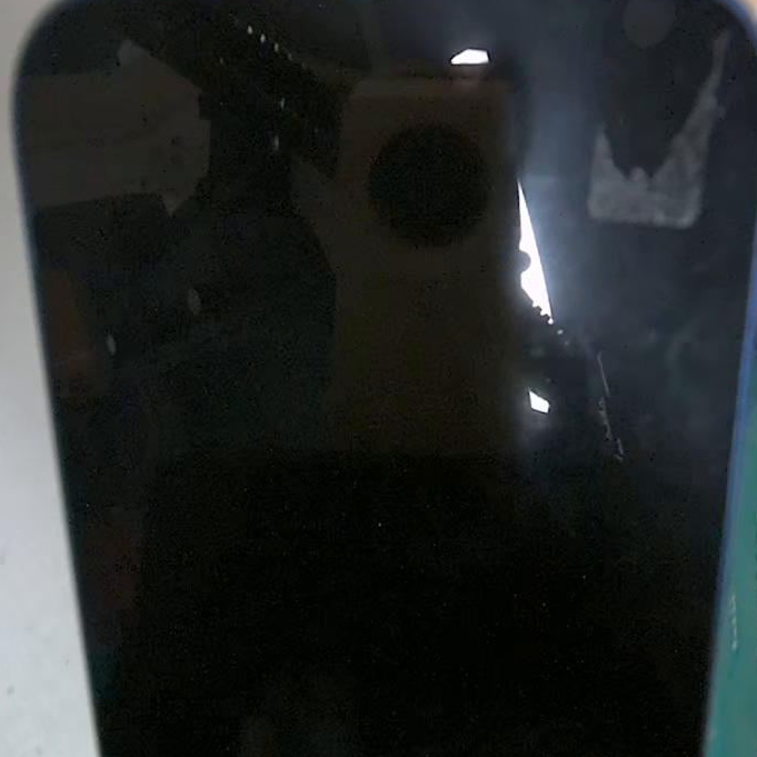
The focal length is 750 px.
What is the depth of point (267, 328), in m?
0.081
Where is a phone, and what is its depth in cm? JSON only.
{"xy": [396, 202], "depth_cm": 7.7}
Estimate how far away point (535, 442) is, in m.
0.081
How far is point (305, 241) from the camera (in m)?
0.079
